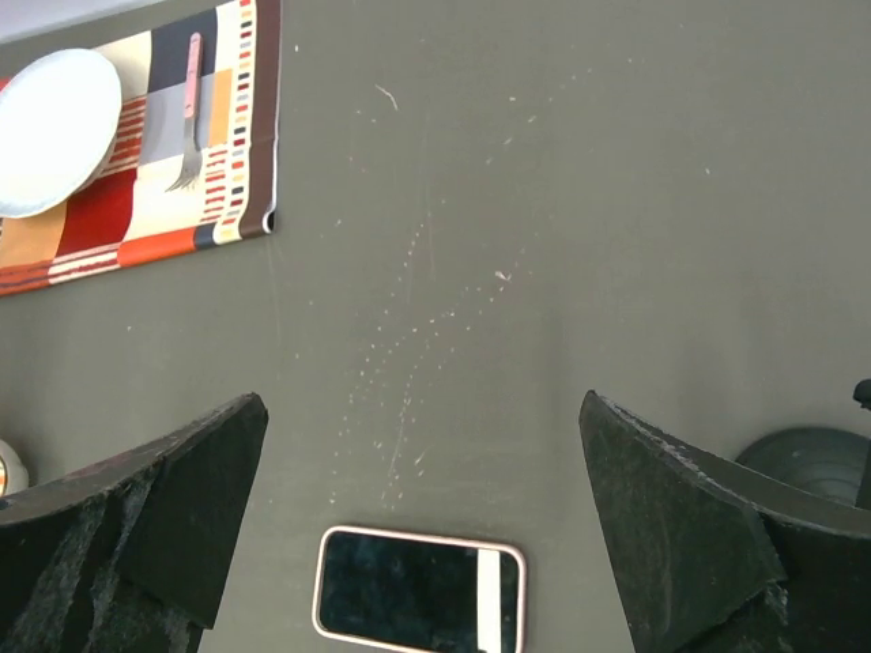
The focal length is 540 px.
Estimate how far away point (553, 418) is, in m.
0.383
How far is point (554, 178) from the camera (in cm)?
43.2
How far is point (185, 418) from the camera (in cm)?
47.5
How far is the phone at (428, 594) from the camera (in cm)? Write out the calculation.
True size ≈ 15.3 cm
Endpoints: (316, 582), (525, 606)
Size in the image = √((525 − 316)² + (606 − 582)²) = 210 px
Distance from the camera = focal length × true size ÷ size in the image = 540 × 15.3 ÷ 210 = 39.3 cm
